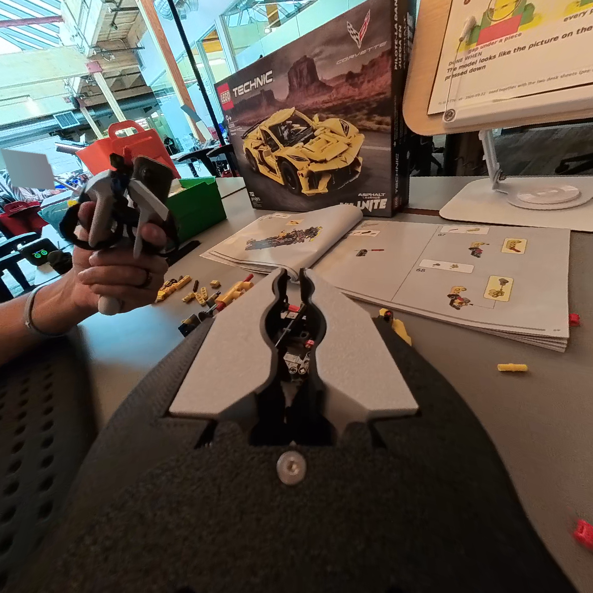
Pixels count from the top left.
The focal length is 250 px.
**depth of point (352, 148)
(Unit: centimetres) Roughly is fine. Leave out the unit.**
40

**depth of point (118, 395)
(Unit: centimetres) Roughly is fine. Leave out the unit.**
26

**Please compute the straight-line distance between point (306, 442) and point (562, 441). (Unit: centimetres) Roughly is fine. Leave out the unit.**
15

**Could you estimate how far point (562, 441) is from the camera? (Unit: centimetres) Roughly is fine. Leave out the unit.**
15

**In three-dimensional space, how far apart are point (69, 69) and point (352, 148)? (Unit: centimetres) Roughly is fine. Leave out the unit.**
741

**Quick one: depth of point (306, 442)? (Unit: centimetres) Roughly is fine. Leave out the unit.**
18

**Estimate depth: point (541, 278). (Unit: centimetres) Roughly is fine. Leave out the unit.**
24

